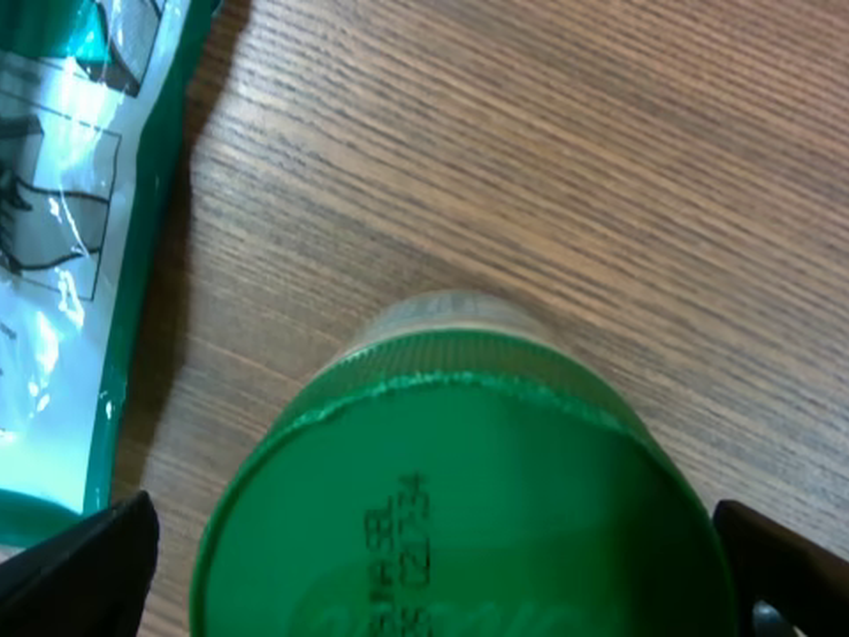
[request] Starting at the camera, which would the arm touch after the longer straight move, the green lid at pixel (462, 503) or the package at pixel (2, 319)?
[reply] the package
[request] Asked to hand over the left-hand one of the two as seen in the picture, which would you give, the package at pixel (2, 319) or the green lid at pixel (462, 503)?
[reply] the package
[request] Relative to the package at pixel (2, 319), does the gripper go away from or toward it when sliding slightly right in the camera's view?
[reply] away from
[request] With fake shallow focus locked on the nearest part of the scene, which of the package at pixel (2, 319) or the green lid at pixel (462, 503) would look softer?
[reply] the package
